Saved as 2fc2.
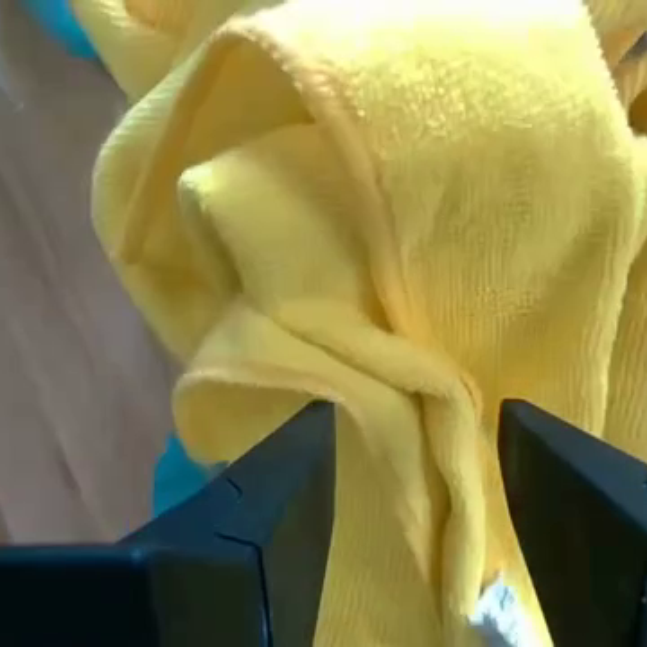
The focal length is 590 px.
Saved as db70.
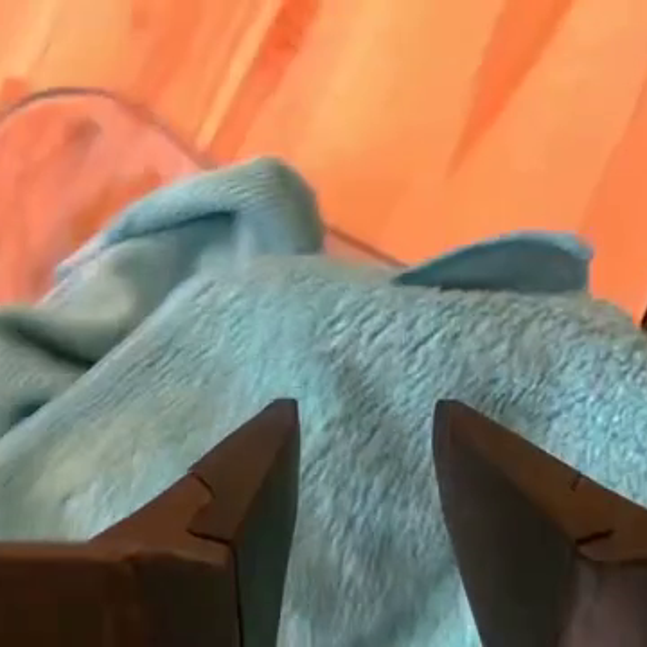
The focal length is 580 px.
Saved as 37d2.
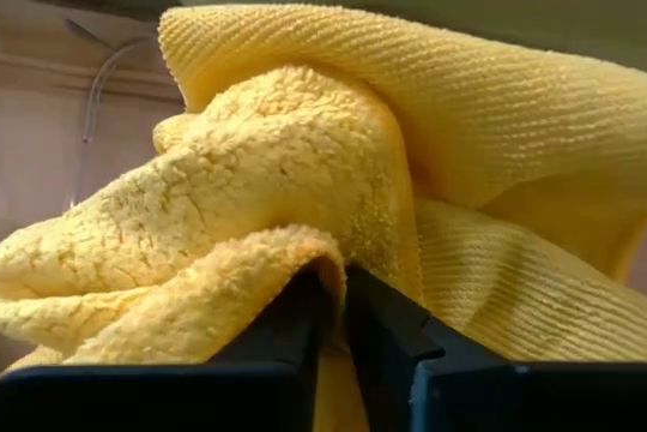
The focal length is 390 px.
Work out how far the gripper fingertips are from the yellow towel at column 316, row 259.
I estimate 2.5 centimetres.
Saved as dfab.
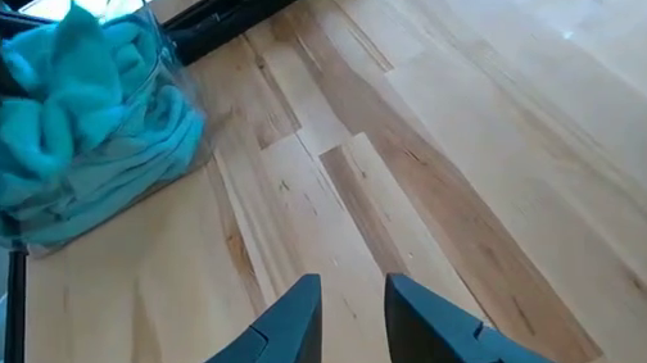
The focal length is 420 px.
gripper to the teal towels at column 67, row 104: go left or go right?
Left, I think.
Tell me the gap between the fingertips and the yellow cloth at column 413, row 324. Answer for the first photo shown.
I estimate 2.1 centimetres.
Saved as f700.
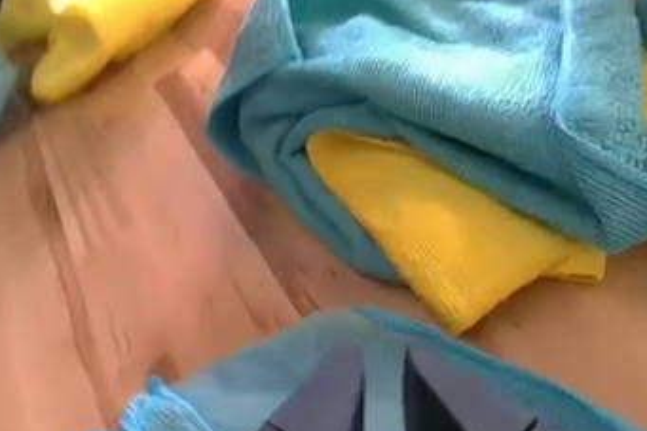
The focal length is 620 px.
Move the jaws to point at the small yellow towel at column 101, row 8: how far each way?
Needs 16.6 centimetres left and 7.3 centimetres up to point at the small yellow towel at column 101, row 8.
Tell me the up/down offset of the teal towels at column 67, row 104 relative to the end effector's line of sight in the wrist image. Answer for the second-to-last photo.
Approximately 2.8 centimetres up.
